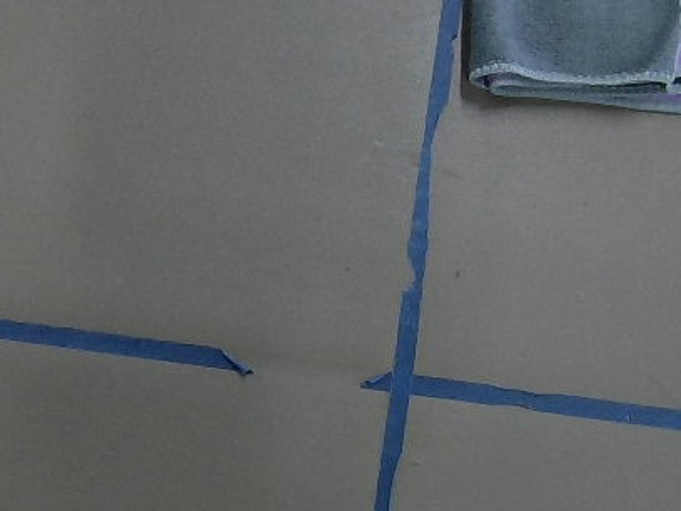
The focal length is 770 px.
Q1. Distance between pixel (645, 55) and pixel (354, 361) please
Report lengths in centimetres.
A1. Roughly 20.8 centimetres.

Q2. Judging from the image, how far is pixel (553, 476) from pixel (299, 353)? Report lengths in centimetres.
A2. Roughly 13.7 centimetres.

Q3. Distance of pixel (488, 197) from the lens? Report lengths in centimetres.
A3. Roughly 39.1 centimetres.

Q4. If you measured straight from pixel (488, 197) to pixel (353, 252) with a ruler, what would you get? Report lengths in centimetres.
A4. Roughly 7.4 centimetres.

